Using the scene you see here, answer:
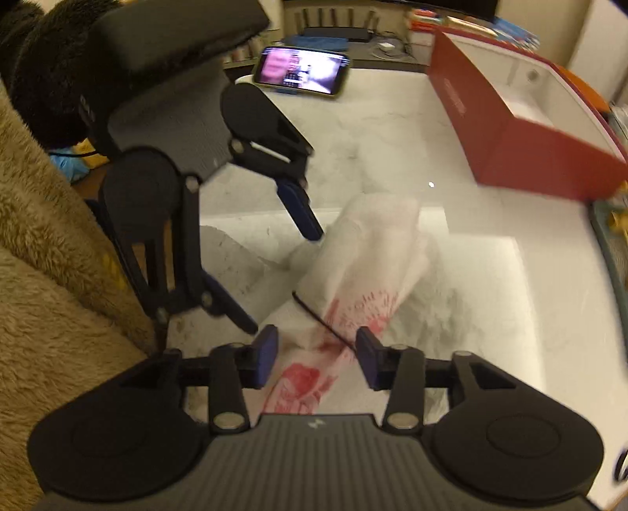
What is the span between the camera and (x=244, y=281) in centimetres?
31.7

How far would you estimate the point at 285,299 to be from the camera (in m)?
0.305

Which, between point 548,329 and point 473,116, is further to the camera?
point 473,116

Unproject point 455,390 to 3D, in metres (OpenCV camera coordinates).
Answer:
(0.043, 0.037, 0.076)

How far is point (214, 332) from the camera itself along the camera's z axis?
29.2 centimetres

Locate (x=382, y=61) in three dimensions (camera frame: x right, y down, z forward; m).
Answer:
(0.354, -1.062, 1.218)

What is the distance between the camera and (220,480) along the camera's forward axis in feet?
0.125

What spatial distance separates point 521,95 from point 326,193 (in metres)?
0.534

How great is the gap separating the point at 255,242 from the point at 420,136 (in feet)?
0.994

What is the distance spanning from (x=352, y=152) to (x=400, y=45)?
147.7 centimetres

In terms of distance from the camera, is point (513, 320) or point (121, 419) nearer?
point (121, 419)

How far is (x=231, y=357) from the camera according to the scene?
8.7 centimetres

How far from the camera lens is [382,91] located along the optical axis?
0.467m

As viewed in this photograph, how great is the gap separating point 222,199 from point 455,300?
1.029ft

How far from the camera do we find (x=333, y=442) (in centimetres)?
5.1

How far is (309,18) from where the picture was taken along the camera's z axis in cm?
125.2

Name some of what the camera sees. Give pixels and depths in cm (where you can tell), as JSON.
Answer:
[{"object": "bag", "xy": [373, 244]}, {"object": "open red box", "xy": [530, 130], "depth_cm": 28.6}, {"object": "band", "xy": [313, 314]}, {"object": "lit phone", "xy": [302, 71], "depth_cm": 44.6}]

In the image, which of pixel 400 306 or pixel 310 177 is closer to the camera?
pixel 400 306
